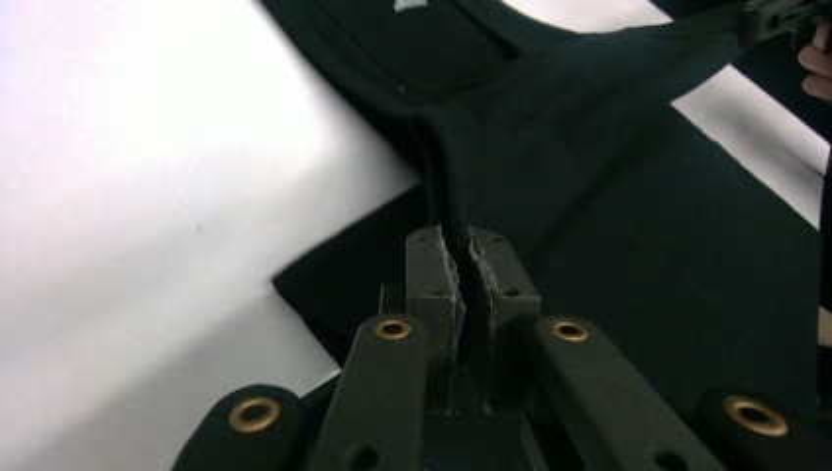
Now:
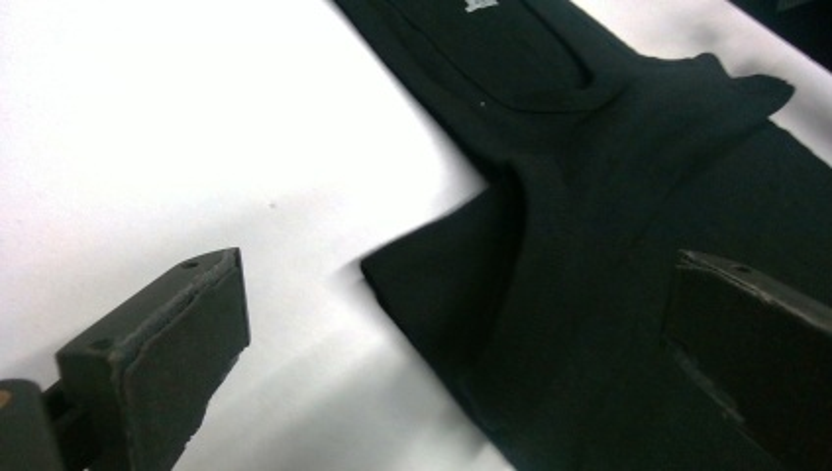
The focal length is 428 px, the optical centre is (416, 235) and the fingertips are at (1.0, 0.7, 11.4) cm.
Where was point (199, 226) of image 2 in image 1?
[121, 255]
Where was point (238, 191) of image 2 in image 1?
[164, 215]
